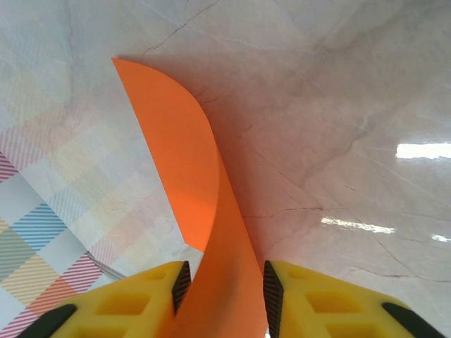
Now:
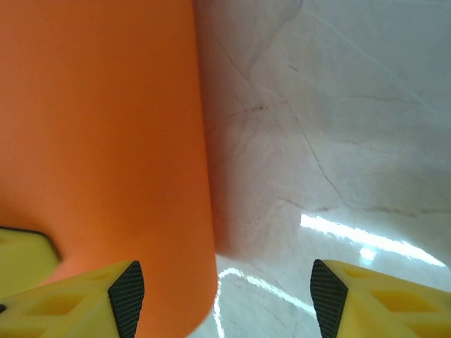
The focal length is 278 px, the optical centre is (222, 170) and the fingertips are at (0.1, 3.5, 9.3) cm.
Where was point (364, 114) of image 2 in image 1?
[426, 226]
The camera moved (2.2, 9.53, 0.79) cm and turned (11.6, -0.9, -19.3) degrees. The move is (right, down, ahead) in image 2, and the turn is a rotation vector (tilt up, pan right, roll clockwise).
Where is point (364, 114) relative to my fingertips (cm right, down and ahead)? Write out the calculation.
In image 1: (426, 226)
Lens distortion: small
Without the rotation = (426, 226) rotated by (-11.6, 0.9, 19.3) degrees = (409, 362)
Shift in y = 362 − 114 = 248 px
Pixels from centre = 362 − 170 = 192 px
Depth = (focal length × move down − pixels from centre × move ahead) ÷ shift = (278 × 9.53 − 192 × 0.79) ÷ 248 = (2649.34 − 151.68) ÷ 248 = 2497.66 ÷ 248 = 10.1 cm
Right of the camera = (x − centre x) × depth ÷ focal length = (364 − 222) × 10.1 ÷ 278 = 5.2 cm
Down from the camera = (y − centre y) × depth ÷ focal length = (114 − 170) × 10.1 ÷ 278 = -2.0 cm
Offset = (right, down, depth) − fingertips = (5.2, -2.0, 10.1) − (0.1, 3.5, 9.3) = (5.1, -5.5, 0.8) cm
Between the fingers? no
